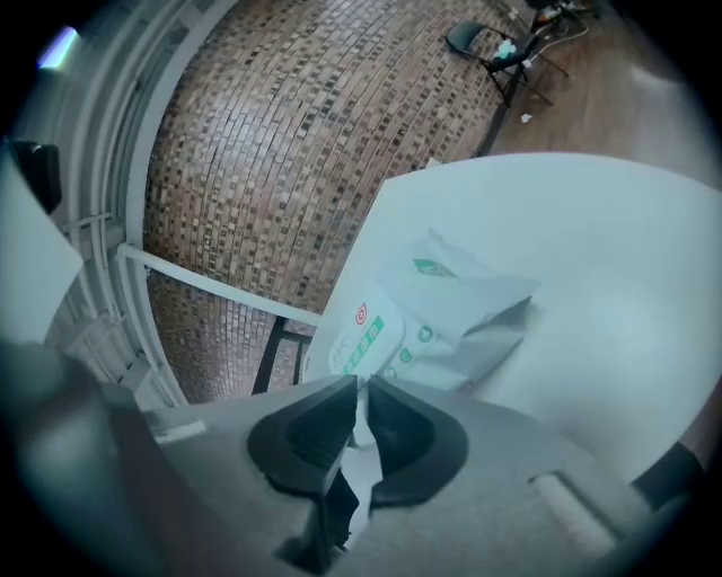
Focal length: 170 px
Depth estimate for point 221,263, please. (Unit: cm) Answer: 109.4 cm
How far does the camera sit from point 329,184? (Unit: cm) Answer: 100.1 cm
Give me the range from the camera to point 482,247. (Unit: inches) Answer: 5.6 in
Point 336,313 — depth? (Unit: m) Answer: 0.508 m
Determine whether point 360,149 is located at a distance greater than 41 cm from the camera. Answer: yes
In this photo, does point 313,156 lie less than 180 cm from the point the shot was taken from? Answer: yes
